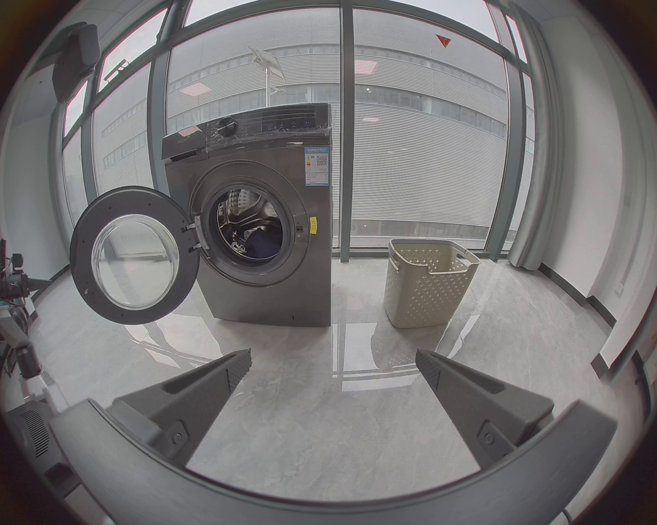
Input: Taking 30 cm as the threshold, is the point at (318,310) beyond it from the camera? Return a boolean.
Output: true
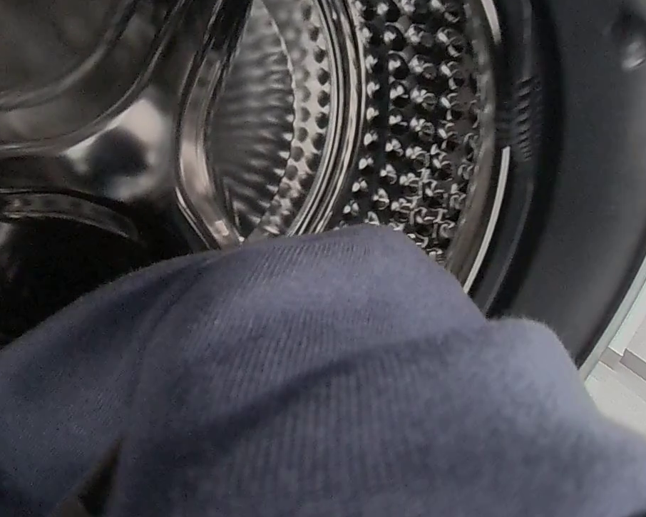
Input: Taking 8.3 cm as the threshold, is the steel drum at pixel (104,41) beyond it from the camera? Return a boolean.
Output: true
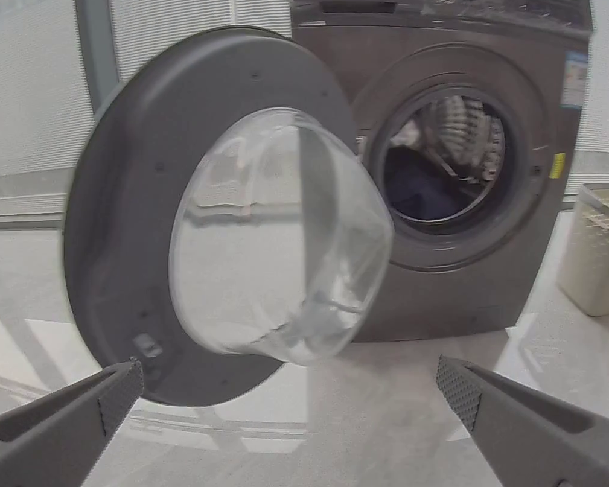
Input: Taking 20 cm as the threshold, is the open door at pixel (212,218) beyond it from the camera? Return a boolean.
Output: true
